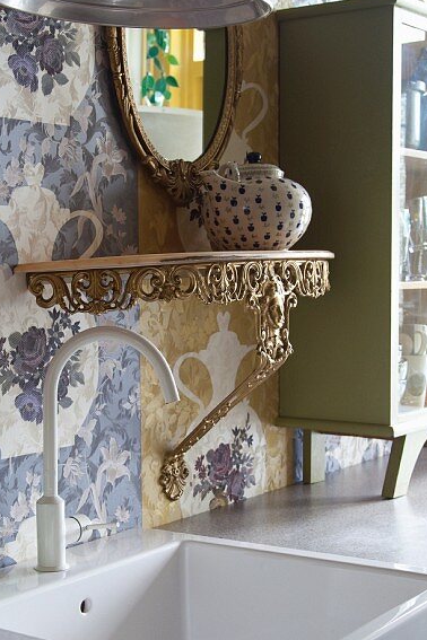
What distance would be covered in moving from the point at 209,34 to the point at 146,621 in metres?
1.06

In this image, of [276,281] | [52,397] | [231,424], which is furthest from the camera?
[231,424]

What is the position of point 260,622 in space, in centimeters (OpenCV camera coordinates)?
(7, 46, 167)

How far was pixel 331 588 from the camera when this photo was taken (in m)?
1.62

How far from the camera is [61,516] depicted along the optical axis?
61.8 inches

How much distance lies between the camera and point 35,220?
1.66m

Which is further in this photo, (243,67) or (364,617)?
(243,67)

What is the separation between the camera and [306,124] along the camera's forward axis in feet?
7.26

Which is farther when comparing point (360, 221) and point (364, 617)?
point (360, 221)

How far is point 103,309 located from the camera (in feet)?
5.32

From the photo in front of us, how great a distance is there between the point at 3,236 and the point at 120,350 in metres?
0.32

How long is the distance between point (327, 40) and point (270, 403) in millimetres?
733

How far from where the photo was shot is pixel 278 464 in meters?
2.31

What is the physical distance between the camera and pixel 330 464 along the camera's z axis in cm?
251

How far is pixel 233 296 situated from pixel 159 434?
0.35 metres

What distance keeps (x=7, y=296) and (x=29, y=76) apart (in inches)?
13.1

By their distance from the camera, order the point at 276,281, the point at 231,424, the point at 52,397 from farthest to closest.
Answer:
the point at 231,424
the point at 276,281
the point at 52,397

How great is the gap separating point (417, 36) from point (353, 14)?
0.14 m

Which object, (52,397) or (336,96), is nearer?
(52,397)

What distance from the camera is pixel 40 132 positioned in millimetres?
1664

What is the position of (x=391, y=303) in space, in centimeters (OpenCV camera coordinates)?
(34, -3, 212)

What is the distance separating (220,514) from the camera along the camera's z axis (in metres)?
2.05

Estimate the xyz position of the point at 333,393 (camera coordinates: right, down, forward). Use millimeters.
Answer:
(241, 148, 2210)
